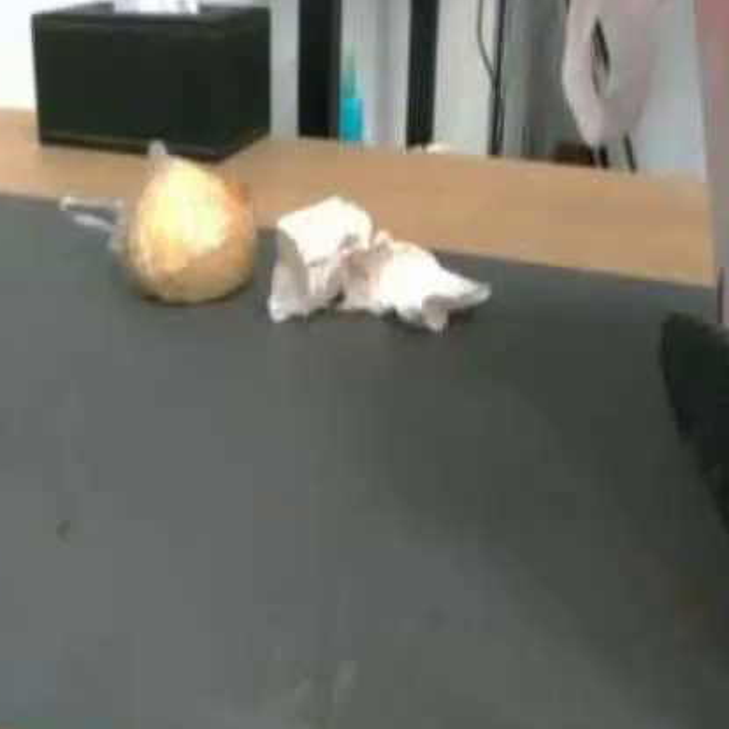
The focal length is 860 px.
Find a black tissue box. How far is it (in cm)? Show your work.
Position in the image: (148, 74)
Opposite edges: (34, 69), (269, 83)
Size in the image = sqrt((269 - 34)^2 + (83 - 69)^2) = 235 px
Actual size ≈ 22.7 cm
Distance from the camera = focal length * actual size / size in the image = 860 * 22.7 / 235 = 83.1 cm
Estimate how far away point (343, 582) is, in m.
0.302
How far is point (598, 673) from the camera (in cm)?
26.8
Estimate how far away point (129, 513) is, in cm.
33.6
